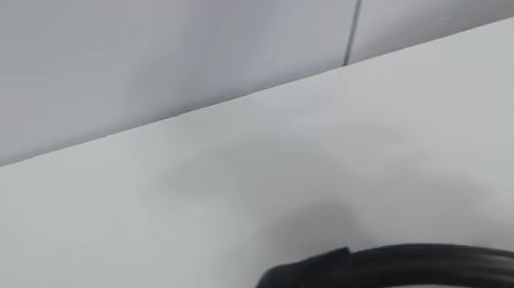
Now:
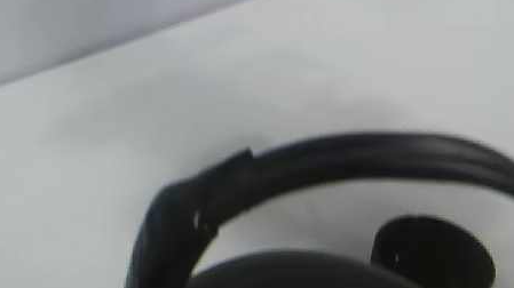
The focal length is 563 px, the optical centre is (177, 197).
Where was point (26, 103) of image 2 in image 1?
[126, 150]
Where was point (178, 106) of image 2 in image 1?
[263, 164]
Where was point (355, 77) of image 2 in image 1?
[439, 149]
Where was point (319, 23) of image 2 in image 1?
[407, 93]
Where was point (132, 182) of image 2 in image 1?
[216, 233]
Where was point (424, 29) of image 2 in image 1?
[513, 106]
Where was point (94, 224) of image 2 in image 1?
[180, 269]
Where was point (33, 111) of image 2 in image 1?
[132, 158]
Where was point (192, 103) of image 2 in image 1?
[277, 162]
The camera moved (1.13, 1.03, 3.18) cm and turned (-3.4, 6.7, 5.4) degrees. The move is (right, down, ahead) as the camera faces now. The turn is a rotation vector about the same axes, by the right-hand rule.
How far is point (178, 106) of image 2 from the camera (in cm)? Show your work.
In image 1: (263, 164)
Lens distortion: small
Without the rotation = (263, 164) rotated by (3.4, -6.7, -5.4) degrees = (192, 126)
Parallax in y = 126 − 106 = 20 px
Pixels from centre = 126 − 197 = -71 px
Depth = (focal length × move down − pixels from centre × move ahead) ÷ parallax = (563 × 1.03 − (-71) × 3.18) ÷ 20 = (579.89 − (-225.78)) ÷ 20 = 805.67 ÷ 20 = 40.3 cm
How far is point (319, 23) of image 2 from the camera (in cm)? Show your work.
In image 1: (407, 93)
Lens distortion: small
Without the rotation = (407, 93) rotated by (3.4, -6.7, -5.4) degrees = (324, 45)
Parallax in y = 45 − 23 = 22 px
Pixels from centre = 45 − 197 = -152 px
Depth = (focal length × move down − pixels from centre × move ahead) ÷ parallax = (563 × 1.03 − (-152) × 3.18) ÷ 22 = (579.89 − (-483.36)) ÷ 22 = 1063.25 ÷ 22 = 48.3 cm
